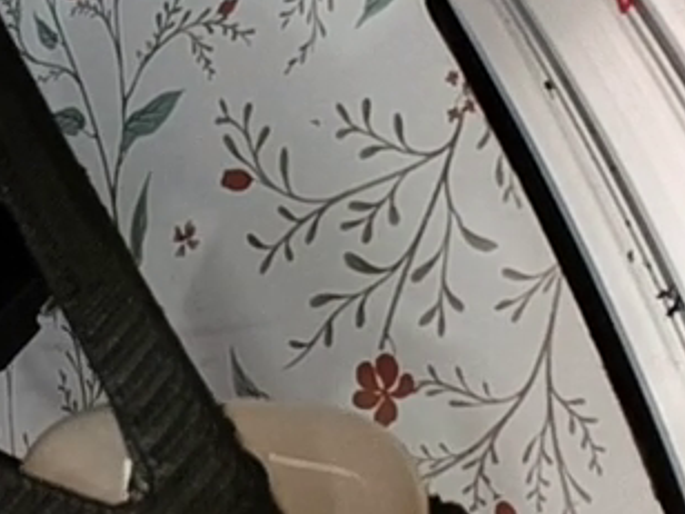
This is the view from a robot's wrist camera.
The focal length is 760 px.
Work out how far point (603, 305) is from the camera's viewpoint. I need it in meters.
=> about 0.190 meters
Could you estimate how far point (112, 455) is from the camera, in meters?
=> about 0.079 meters
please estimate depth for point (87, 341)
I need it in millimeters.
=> about 78 millimeters
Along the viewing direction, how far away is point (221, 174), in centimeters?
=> about 23.7 centimeters
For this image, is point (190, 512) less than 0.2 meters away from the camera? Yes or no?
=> yes
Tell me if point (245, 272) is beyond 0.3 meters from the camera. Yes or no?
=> no
